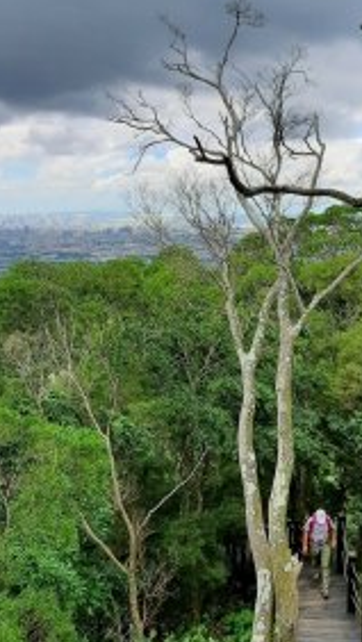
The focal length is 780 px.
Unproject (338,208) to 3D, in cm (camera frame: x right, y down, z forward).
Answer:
(424, -304, 2072)

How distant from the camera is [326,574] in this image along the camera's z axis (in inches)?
477

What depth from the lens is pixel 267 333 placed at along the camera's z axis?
14.4 m

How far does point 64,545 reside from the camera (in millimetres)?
8001

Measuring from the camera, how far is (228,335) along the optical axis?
13.3 meters

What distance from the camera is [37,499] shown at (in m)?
7.61

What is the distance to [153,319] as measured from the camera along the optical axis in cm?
1358

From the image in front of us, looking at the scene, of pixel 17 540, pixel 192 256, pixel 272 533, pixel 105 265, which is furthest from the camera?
pixel 105 265

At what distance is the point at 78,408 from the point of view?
1228 cm

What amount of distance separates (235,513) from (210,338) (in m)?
2.96

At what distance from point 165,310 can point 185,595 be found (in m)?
4.80

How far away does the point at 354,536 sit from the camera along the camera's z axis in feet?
45.1

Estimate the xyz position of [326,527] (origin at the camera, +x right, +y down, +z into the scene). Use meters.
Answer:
(2.25, 3.13, 12.30)

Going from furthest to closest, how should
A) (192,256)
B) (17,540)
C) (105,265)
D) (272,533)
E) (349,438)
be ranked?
(105,265) > (192,256) > (349,438) > (272,533) > (17,540)

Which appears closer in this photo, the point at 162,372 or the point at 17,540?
the point at 17,540

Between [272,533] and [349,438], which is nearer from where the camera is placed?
[272,533]

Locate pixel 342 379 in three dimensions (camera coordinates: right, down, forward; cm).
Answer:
(266, 94, 1289)

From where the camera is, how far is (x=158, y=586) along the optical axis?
11919 millimetres

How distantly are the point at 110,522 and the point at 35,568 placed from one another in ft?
13.4

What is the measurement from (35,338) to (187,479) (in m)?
4.31

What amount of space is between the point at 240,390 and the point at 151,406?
157cm

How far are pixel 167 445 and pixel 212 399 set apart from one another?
3.34ft

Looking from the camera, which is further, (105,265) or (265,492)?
(105,265)
